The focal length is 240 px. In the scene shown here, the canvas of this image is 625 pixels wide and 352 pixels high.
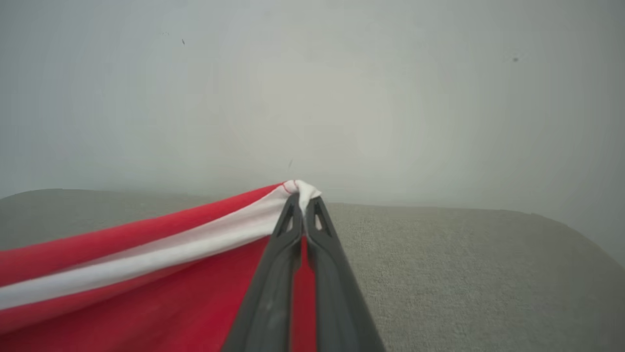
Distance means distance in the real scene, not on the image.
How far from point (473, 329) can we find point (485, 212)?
21.3 centimetres

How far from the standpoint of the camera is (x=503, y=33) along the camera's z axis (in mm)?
326

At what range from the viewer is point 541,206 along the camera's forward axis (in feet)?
1.439

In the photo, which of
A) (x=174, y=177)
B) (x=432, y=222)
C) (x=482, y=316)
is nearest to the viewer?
(x=482, y=316)

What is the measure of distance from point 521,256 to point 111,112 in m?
0.752

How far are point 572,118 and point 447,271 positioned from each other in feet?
1.162

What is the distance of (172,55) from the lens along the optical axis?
1.408 feet

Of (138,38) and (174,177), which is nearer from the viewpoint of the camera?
(138,38)

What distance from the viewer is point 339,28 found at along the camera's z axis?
366mm

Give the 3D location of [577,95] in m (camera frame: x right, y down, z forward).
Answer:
(0.397, -0.151, 0.340)

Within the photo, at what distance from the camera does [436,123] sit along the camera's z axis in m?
0.407

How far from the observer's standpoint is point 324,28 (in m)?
0.370

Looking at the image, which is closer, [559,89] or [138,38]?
[559,89]

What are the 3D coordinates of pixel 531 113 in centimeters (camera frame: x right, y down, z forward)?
(34.4, -13.0, 36.9)

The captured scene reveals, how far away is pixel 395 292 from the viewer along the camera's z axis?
0.221m

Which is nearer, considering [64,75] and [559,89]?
[559,89]

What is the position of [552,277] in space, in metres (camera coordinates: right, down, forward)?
(0.238, 0.082, 0.230)

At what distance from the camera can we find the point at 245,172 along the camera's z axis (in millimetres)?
520

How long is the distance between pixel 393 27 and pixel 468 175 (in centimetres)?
28.4

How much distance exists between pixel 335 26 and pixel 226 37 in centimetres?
18.4

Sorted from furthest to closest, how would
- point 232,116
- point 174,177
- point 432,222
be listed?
point 174,177
point 232,116
point 432,222

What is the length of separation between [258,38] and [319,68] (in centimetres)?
11.2

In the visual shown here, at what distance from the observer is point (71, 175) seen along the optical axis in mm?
612
